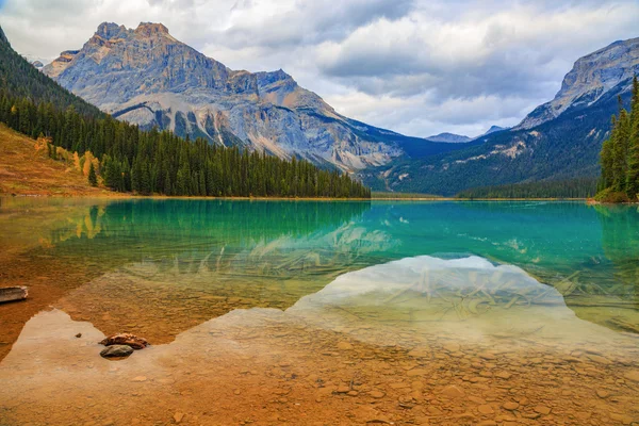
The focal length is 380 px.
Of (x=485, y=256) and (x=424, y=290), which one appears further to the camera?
(x=485, y=256)

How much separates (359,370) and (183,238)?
26651 millimetres

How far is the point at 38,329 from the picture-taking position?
10.5 meters

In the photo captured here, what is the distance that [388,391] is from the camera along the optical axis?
24.4 ft

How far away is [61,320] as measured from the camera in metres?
11.3

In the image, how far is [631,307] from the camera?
13.6 m

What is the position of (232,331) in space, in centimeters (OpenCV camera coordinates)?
(-243, 333, 1069)

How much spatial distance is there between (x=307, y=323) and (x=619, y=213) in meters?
76.4

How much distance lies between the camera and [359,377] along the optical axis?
26.3ft

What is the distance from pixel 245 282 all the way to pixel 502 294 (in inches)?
426

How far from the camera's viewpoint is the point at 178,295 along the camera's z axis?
14.4m

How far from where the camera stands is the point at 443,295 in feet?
50.2

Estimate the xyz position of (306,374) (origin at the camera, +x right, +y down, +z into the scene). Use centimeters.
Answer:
(-28, 343, 812)

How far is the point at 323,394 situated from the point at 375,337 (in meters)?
3.53

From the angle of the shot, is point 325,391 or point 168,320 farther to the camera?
point 168,320

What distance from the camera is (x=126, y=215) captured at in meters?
53.5

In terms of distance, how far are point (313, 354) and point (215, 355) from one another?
2.34 meters

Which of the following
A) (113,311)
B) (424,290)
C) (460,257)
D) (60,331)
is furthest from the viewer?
(460,257)

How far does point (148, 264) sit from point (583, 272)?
75.9 ft

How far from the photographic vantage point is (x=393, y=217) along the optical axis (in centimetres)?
7306

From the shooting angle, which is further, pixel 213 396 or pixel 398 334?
pixel 398 334

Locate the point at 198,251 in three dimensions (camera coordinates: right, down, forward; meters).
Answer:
(-7.95, 2.56, 25.09)

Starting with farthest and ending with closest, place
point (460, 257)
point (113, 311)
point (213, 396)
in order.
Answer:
point (460, 257) → point (113, 311) → point (213, 396)
